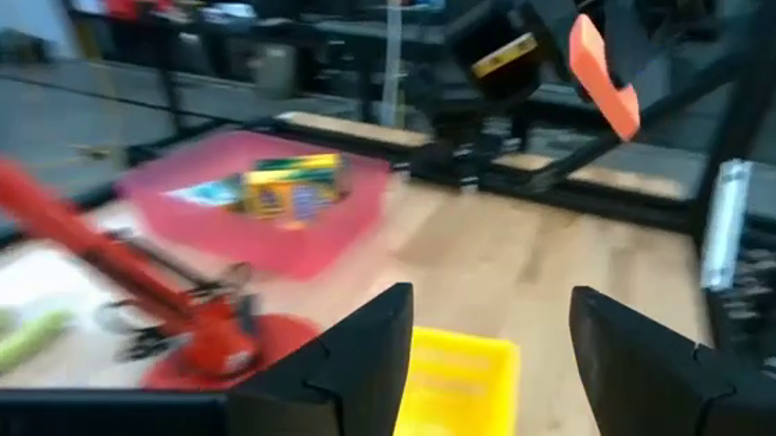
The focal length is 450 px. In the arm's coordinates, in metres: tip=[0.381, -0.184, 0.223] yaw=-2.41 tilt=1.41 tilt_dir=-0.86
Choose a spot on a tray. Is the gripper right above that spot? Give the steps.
Tray: at (451, 386)
Going straight down, the gripper lands: below the picture
Error right in the picture: about 0.015 m
Error up in the picture: about 0.162 m
Picture right, in the arm's axes = (cos(yaw), sin(yaw)) = (cos(-2.41), sin(-2.41)) = (-0.744, -0.668)
Picture up, in the arm's axes = (-sin(yaw), cos(yaw)) = (0.668, -0.744)
Move = error right * picture right + error up * picture up = 0.015 * (-0.744, -0.668) + 0.162 * (0.668, -0.744) = (0.097, -0.131) m
Target = tip + move = (0.381, -0.184) + (0.097, -0.131) = (0.478, -0.315) m
Length of the move = sqrt(0.097^2 + (-0.131)^2) = 0.163 m
Lined up (within 0.02 m)? 0.163 >= 0.02, so no
